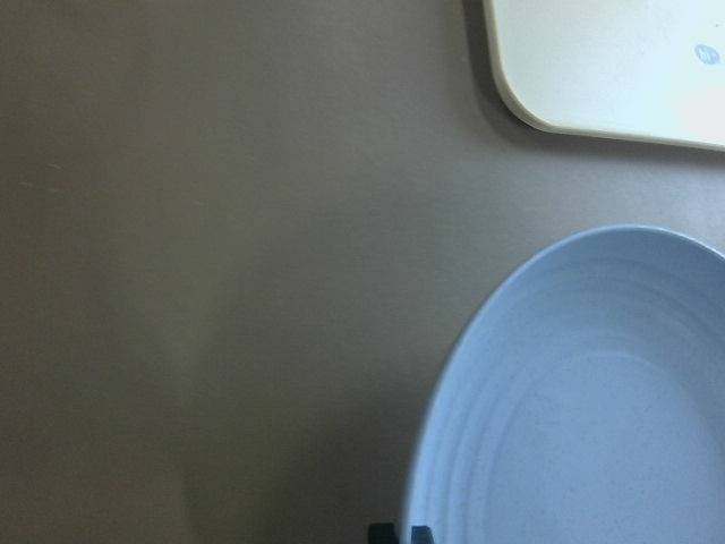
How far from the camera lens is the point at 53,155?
19.1cm

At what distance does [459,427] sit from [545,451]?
0.136 ft

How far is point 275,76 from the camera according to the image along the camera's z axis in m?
0.231

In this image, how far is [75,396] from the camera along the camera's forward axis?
0.586 ft

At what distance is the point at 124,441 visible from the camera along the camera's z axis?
0.182 meters

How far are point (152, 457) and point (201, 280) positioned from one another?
0.214ft

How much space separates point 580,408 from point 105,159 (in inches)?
8.12

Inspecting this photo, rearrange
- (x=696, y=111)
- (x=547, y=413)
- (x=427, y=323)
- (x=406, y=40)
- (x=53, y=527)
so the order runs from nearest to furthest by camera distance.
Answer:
(x=53, y=527) < (x=547, y=413) < (x=427, y=323) < (x=406, y=40) < (x=696, y=111)

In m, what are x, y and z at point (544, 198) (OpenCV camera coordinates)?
(0.096, -0.041, 0.280)

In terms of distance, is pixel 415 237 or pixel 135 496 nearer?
pixel 135 496

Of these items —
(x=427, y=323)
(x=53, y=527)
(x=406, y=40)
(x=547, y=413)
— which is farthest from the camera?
(x=406, y=40)

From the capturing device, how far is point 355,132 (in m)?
0.242

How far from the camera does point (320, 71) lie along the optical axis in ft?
0.789

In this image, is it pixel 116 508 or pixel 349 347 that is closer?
pixel 116 508

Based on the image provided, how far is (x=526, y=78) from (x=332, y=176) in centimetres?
13.2

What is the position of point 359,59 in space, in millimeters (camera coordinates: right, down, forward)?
(-2, -102, 250)

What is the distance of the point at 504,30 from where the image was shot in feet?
0.952

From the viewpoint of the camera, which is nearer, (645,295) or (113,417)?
(113,417)

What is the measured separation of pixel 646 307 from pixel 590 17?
7.93 inches

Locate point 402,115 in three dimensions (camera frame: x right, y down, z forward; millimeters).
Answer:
(19, -77, 254)

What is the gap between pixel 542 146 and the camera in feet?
0.941

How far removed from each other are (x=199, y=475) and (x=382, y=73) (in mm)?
194

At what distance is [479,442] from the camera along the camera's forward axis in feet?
0.617
